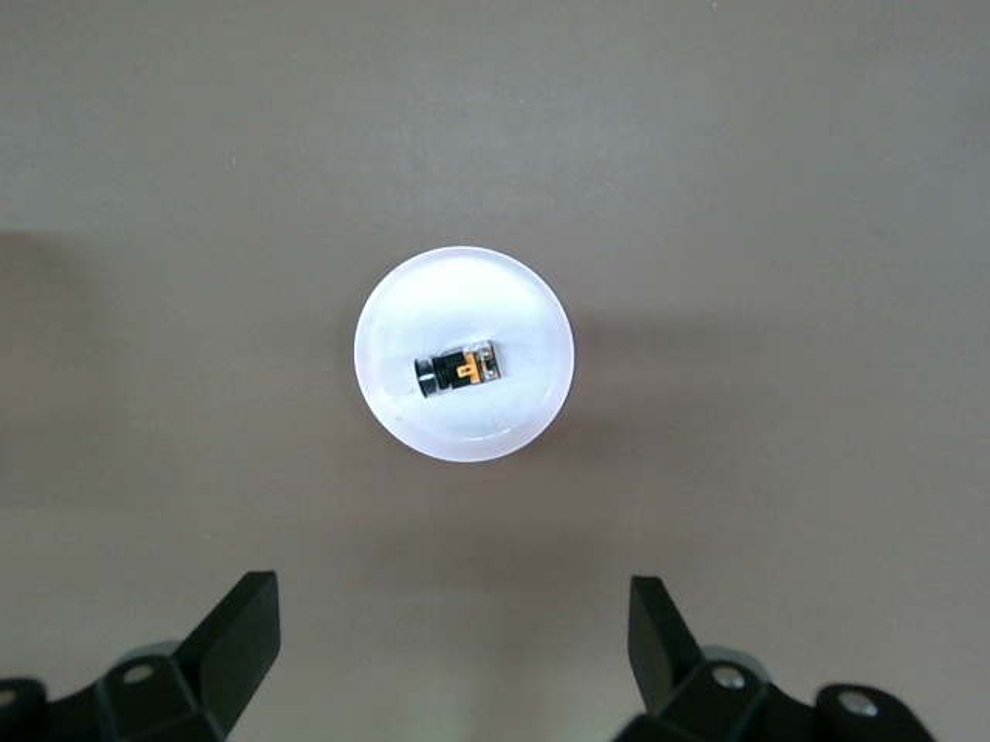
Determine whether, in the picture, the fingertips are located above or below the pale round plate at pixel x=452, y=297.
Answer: below
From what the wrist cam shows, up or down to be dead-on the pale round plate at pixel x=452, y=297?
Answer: up
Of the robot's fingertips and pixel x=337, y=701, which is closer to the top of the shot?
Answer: the robot's fingertips
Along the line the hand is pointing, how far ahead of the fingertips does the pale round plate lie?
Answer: ~356 mm
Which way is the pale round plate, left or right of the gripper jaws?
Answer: left
